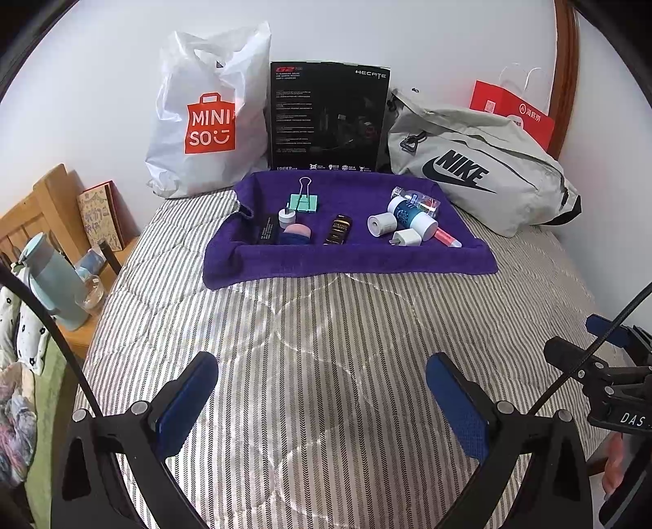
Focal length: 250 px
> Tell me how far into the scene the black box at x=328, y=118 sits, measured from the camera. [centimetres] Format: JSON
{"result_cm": 38.0}
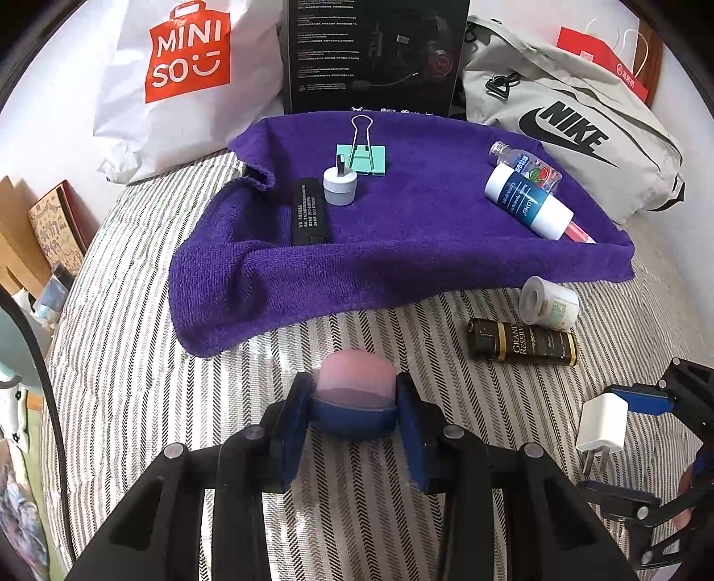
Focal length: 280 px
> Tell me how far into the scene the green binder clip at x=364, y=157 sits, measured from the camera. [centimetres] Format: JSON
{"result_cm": 20.2}
